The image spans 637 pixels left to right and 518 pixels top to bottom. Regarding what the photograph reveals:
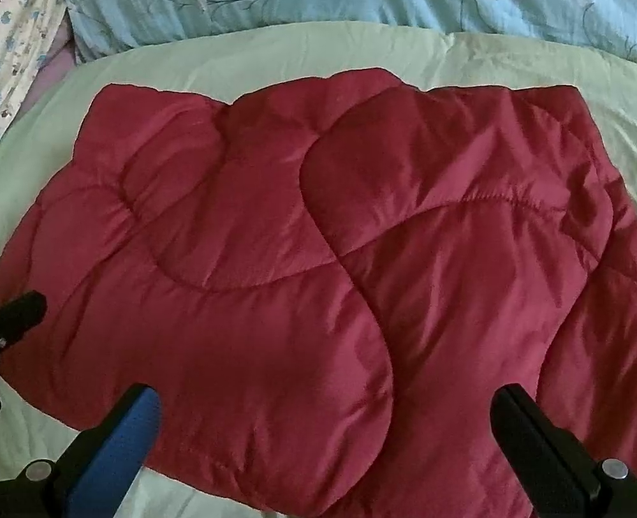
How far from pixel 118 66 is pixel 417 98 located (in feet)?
2.07

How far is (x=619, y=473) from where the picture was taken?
0.05m

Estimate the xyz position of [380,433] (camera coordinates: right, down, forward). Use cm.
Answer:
(2.6, 7.1, 14.8)

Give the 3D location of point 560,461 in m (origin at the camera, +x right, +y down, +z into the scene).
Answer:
(0.052, 0.043, 0.064)

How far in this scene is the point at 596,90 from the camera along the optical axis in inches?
14.44

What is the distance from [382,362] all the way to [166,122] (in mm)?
272

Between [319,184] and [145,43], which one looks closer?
[319,184]

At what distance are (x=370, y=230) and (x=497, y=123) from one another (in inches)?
4.54

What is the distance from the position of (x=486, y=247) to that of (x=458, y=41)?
425mm

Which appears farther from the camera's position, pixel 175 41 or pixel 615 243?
pixel 175 41

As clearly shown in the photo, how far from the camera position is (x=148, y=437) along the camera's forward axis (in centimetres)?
9.4

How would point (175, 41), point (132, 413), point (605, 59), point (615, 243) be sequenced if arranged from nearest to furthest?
point (132, 413) → point (615, 243) → point (605, 59) → point (175, 41)

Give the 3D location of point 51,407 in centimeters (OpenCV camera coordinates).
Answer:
(-17.9, 9.7, 20.3)

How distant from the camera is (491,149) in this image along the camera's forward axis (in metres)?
0.21

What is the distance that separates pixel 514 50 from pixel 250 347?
1.651 ft

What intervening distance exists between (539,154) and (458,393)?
160 millimetres

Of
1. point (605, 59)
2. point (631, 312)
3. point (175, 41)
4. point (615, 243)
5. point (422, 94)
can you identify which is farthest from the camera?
point (175, 41)

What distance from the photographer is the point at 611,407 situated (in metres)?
0.13

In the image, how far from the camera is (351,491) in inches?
5.59

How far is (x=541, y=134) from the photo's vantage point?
8.67 inches

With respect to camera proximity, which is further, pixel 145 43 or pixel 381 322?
pixel 145 43

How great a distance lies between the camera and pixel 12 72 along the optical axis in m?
0.51

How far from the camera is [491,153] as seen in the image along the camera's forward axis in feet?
0.69
